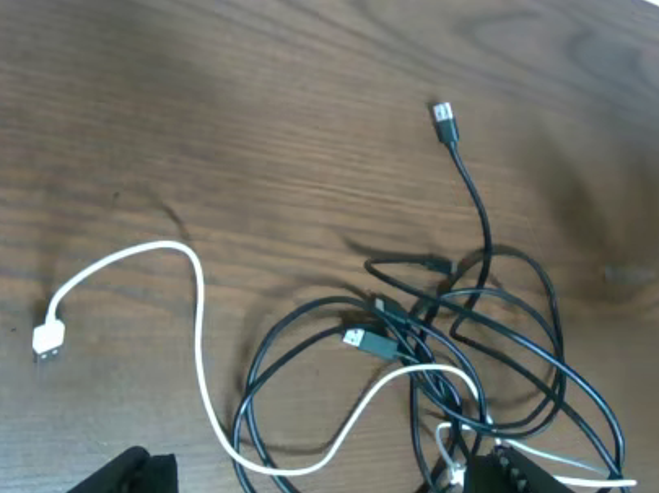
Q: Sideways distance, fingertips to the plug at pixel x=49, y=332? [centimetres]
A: Roughly 14.2cm to the left for the plug at pixel x=49, y=332.
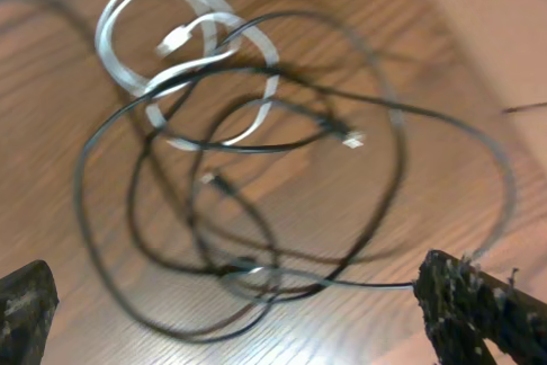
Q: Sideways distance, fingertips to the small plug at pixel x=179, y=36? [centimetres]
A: Roughly 4.3cm to the left for the small plug at pixel x=179, y=36.
